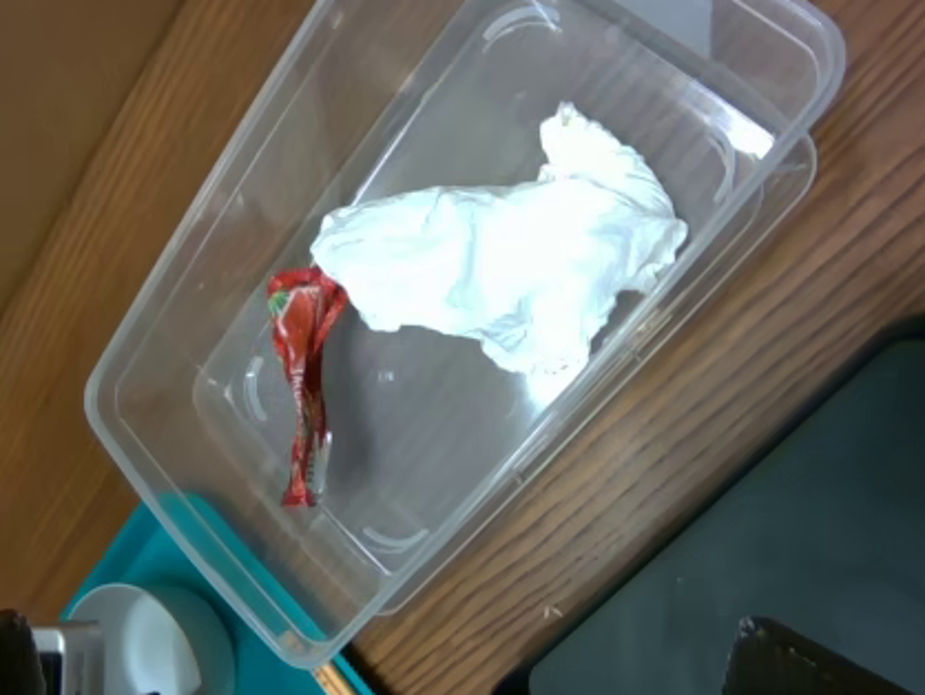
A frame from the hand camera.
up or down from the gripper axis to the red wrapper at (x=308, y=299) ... Down.
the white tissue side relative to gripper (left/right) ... Right.
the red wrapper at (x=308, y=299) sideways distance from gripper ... 4.1 centimeters to the left.
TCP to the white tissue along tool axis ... 25.8 centimeters.
